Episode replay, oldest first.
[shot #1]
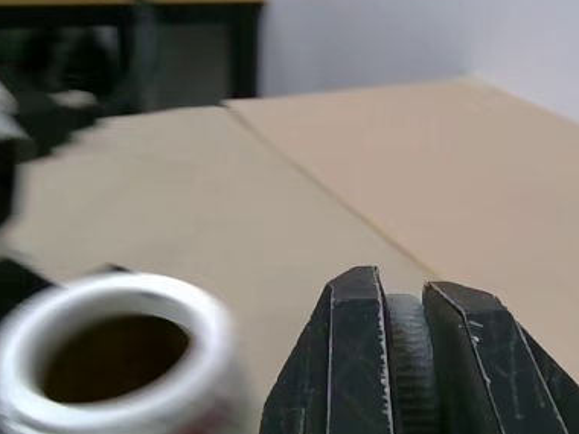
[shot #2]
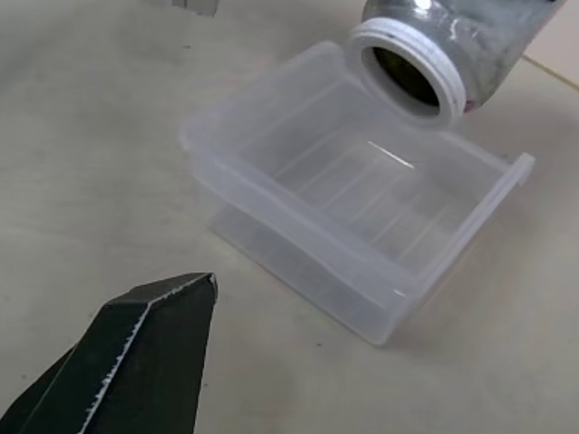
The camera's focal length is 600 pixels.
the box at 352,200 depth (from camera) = 24.3 cm
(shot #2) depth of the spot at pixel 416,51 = 18.1 cm
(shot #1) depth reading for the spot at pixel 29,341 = 12.4 cm
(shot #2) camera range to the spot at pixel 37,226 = 21.9 cm
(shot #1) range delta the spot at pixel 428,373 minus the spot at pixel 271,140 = -54.1 cm
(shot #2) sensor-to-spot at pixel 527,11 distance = 18.7 cm
